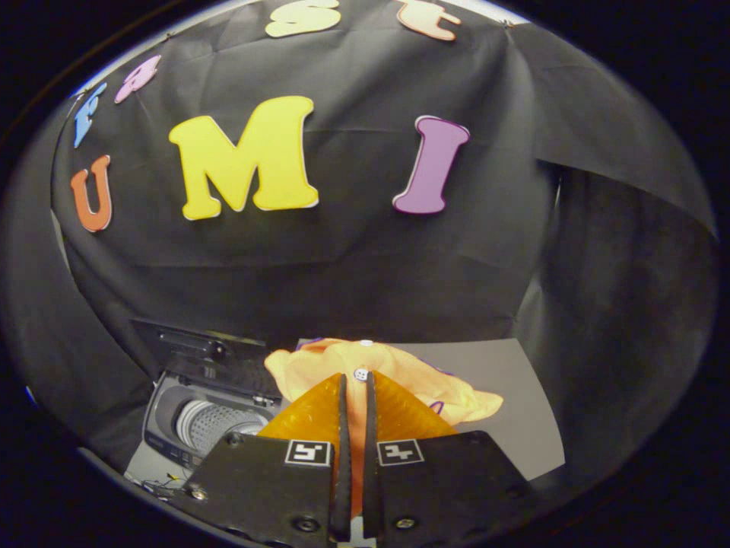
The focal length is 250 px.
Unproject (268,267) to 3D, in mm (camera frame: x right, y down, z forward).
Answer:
(-262, -21, 634)

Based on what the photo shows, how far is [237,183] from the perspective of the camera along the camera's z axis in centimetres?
46.4

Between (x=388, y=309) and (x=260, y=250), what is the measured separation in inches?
17.10

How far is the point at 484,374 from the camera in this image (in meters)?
0.300

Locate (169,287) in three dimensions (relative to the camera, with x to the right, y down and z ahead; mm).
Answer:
(-682, 51, 654)

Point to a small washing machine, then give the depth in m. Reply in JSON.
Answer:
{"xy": [201, 415], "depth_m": 0.436}

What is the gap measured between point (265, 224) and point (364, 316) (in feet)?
1.458

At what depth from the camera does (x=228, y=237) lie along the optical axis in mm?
558

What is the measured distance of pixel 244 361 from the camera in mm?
370

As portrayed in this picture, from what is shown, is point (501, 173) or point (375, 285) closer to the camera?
point (501, 173)

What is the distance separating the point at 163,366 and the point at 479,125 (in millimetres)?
1026

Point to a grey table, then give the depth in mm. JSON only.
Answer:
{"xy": [521, 411], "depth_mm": 228}

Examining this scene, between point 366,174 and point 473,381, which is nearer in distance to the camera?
point 473,381

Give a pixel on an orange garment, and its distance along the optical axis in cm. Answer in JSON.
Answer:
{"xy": [353, 361], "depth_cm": 14.3}

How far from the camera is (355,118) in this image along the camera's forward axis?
410mm

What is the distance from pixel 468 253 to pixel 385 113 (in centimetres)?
45.9

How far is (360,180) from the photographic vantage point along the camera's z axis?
505mm

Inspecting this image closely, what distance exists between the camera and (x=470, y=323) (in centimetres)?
76.7

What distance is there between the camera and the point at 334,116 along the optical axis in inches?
15.82

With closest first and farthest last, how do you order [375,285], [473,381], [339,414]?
[339,414] → [473,381] → [375,285]
